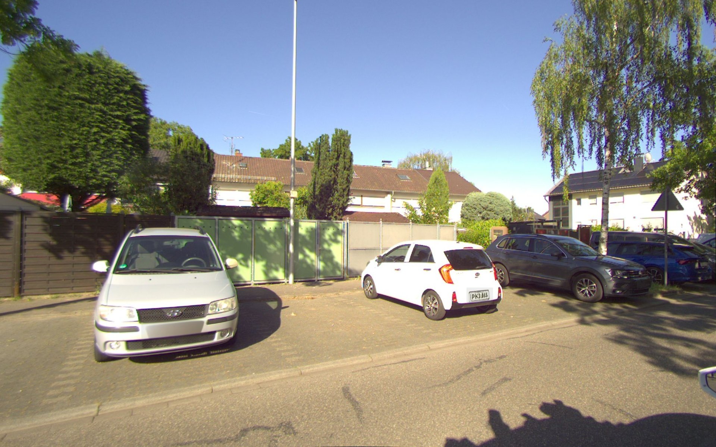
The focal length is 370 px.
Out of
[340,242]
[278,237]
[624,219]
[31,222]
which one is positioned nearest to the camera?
[31,222]

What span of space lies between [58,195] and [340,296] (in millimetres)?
12291

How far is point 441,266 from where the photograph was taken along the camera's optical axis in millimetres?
7021

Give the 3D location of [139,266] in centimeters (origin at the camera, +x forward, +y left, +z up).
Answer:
(622, 374, -66)

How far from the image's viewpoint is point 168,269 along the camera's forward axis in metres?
7.08

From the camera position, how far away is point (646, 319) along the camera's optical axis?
7488 mm

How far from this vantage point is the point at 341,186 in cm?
1291

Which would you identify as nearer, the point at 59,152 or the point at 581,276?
the point at 581,276

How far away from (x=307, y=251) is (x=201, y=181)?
14.7ft

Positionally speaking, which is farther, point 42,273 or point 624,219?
point 624,219

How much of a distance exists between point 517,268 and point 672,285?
19.2ft

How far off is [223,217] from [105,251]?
3184mm

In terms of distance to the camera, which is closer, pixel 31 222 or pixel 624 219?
pixel 31 222

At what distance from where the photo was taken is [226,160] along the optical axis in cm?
3214

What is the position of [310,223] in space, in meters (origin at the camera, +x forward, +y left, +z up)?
(11.48, 1.58, 0.08)

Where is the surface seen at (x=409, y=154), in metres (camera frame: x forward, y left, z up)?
(46.94, -6.27, 8.88)

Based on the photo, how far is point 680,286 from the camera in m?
12.2

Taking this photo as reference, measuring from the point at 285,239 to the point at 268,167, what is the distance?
74.8 ft

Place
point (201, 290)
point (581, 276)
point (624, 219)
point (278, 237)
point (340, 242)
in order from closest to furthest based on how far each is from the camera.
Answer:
point (201, 290), point (581, 276), point (278, 237), point (340, 242), point (624, 219)

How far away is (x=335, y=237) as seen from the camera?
12.0m

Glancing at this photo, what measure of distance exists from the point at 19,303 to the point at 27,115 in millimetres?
8120

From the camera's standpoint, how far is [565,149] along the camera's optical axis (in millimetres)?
12389

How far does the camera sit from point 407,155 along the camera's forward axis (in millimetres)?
46697
